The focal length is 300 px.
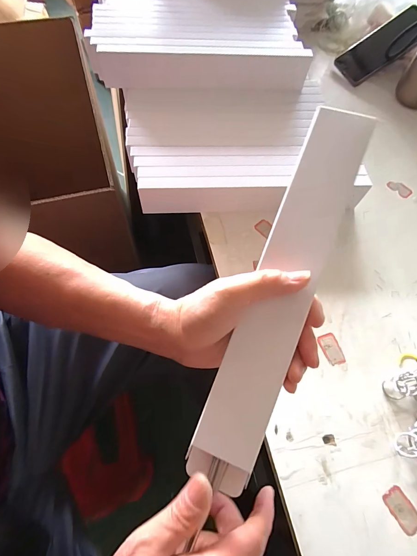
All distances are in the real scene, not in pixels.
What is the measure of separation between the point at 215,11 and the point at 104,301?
0.57 meters

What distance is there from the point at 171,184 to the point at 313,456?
1.148ft

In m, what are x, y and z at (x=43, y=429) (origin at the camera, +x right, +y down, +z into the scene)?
(-0.202, 0.185, 0.361)

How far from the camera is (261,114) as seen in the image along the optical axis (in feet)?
1.67

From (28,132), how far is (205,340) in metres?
1.20

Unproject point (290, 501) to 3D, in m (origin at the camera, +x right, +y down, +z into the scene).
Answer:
(0.078, 0.213, 0.289)

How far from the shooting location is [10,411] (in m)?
0.32

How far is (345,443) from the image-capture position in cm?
31.3

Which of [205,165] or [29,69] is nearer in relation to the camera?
[205,165]

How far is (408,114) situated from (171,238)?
676mm

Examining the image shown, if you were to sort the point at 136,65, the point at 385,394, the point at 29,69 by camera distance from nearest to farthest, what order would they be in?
the point at 385,394 → the point at 136,65 → the point at 29,69

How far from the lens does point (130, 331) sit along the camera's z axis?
0.27m

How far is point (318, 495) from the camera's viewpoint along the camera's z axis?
0.958 ft

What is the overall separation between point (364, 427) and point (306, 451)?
0.07m

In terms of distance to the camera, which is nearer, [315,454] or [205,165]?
[315,454]

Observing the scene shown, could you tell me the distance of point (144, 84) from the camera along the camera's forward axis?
45.7 centimetres

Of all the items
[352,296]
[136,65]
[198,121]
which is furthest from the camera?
[198,121]

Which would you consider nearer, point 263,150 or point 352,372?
point 352,372

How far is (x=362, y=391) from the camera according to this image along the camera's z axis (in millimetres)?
338

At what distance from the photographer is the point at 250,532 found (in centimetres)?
22.0

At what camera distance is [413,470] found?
1.004 feet

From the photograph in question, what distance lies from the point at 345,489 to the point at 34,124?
51.18 inches

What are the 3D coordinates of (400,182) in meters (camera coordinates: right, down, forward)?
(0.302, -0.152, 0.480)
